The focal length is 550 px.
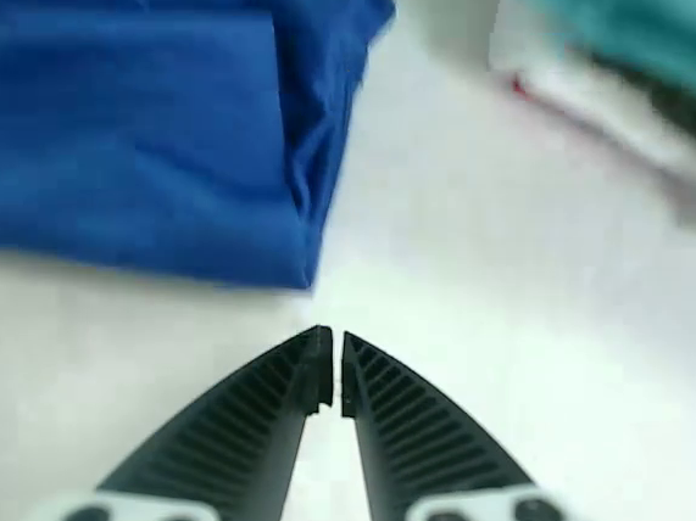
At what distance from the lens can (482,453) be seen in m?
0.088

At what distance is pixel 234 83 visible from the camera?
13.4 centimetres

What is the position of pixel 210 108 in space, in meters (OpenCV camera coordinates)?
(-0.034, -0.037, 0.136)

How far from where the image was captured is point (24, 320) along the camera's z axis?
0.508ft

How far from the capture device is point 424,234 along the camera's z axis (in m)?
0.160

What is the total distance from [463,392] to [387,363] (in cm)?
5.6

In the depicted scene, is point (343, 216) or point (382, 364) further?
point (343, 216)

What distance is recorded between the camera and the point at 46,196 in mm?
140

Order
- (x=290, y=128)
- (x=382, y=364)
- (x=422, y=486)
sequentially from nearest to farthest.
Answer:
(x=422, y=486) → (x=382, y=364) → (x=290, y=128)

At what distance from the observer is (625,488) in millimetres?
166

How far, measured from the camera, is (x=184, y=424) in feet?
0.314

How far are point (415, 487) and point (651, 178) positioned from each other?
5.05 inches

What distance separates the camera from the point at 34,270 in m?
0.155

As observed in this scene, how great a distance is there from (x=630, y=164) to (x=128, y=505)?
0.156m

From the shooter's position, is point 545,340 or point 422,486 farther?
point 545,340

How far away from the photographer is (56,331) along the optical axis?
0.510ft

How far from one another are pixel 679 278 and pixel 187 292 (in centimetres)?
14.6

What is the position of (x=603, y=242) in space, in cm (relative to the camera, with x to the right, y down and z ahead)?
(7.7, -0.5, 16.3)

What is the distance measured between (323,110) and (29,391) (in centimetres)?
11.2

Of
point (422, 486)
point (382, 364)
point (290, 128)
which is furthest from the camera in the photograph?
point (290, 128)

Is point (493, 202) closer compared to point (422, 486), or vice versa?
point (422, 486)

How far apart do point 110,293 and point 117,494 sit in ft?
0.292

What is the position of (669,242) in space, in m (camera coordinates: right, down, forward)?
(0.097, -0.005, 0.164)
